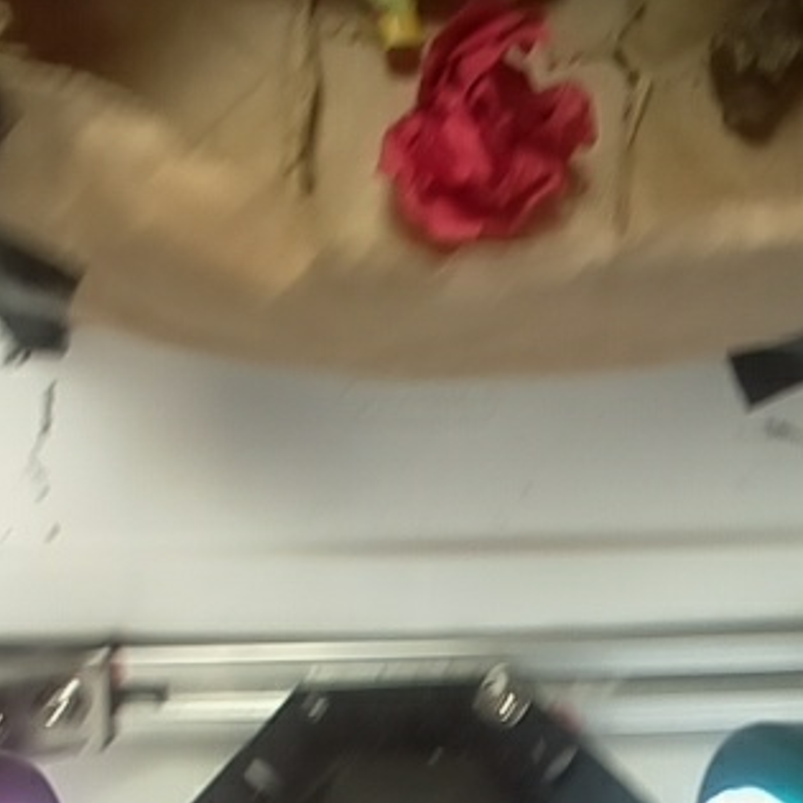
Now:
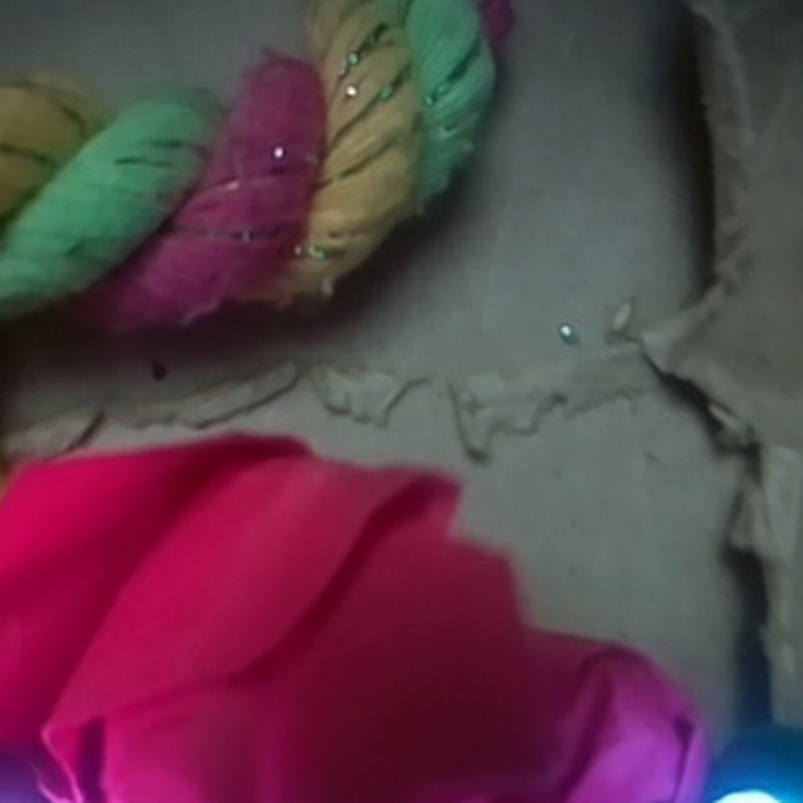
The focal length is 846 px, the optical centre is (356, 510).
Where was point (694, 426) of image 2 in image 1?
[619, 71]
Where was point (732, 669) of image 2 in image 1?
[617, 148]
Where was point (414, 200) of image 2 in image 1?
out of view
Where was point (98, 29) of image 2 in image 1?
out of view
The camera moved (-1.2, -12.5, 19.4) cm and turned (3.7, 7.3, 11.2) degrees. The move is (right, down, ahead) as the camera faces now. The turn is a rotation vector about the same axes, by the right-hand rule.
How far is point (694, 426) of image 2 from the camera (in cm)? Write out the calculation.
Match in image 1: (619, 71)
Lens distortion: too large to triangulate
Depth by eye ≈ 8.5 cm
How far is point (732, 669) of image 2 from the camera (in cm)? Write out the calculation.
Match in image 1: (617, 148)
Lens distortion: too large to triangulate
Depth by eye ≈ 8.5 cm
